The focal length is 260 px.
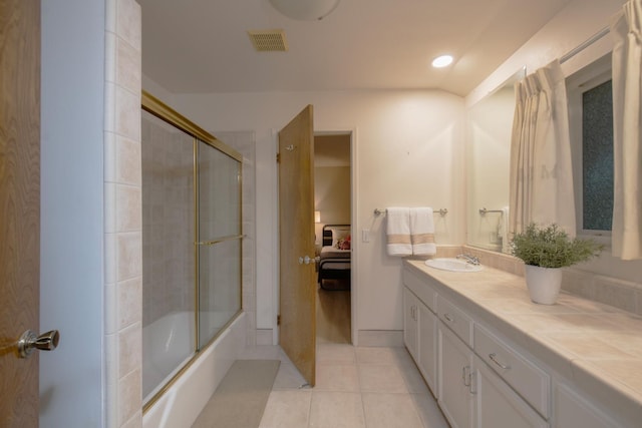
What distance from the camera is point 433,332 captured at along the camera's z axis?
170 centimetres

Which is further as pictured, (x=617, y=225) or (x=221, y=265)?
(x=221, y=265)

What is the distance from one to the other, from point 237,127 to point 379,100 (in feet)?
4.57

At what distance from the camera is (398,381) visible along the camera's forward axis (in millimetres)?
1944

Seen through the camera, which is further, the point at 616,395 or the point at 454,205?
the point at 454,205

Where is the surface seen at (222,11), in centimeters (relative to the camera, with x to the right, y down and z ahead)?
(-58, -120, 156)

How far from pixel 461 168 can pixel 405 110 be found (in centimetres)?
76

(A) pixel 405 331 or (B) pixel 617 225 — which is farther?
(A) pixel 405 331

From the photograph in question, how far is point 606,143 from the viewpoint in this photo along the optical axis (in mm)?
1279

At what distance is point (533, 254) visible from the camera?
1182 millimetres

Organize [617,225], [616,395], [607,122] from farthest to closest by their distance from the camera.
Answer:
[607,122] > [617,225] > [616,395]

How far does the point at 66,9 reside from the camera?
32.3 inches

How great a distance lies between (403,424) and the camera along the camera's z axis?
5.07 feet

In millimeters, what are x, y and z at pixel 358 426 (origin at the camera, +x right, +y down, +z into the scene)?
(219, 1238, 1532)

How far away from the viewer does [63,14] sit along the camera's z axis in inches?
32.4

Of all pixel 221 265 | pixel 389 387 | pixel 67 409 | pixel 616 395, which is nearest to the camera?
pixel 616 395

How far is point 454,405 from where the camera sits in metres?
1.39

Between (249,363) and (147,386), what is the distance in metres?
0.96

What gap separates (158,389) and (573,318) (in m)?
1.91

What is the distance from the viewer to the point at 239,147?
255cm

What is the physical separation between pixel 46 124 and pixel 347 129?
82.1 inches

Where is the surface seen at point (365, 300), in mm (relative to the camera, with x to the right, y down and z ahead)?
(421, 813, 2480)

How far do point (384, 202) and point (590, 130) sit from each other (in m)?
1.42
